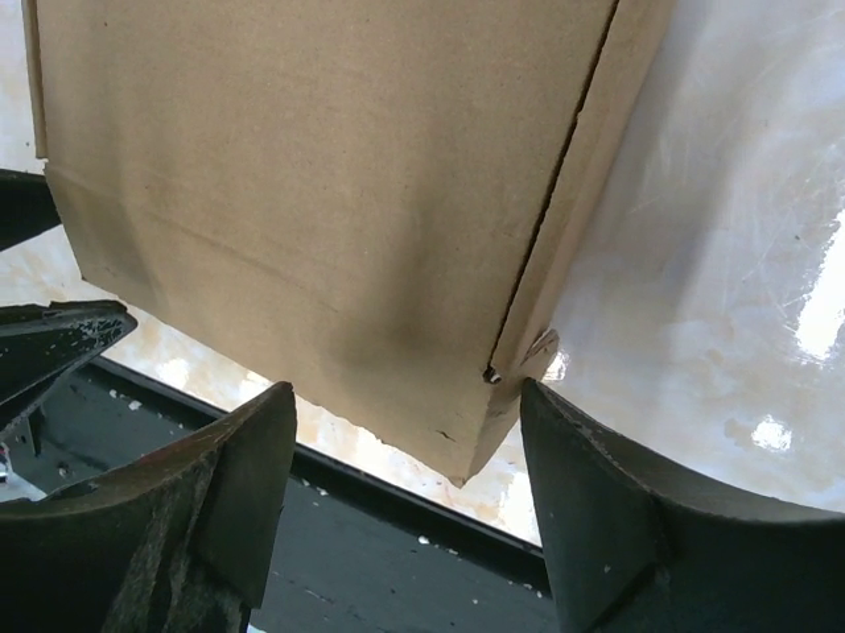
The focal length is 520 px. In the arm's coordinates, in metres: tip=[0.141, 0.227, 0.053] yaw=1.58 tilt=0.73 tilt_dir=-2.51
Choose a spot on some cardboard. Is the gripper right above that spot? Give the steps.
Cardboard: pixel (347, 190)
Spot straight below the gripper: (409, 391)
Gap right in the image ≈ -0.011 m
Gap up in the image ≈ 0.056 m
Image right, in the arm's axes = (cos(yaw), sin(yaw)) = (cos(1.58), sin(1.58)) = (-0.009, 1.000)
Image up, in the arm's axes = (-sin(yaw), cos(yaw)) = (-1.000, -0.009)
Move = gap right × image right + gap up × image up = -0.011 × (-0.009, 1.000) + 0.056 × (-1.000, -0.009) = (-0.056, -0.012) m
New position = tip + move = (0.141, 0.227) + (-0.056, -0.012) = (0.085, 0.215) m
Length of the move = √((-0.056)² + (-0.012)²) = 0.057 m
Lined up (within 0.02 m)? 0.057 ≥ 0.02, so no
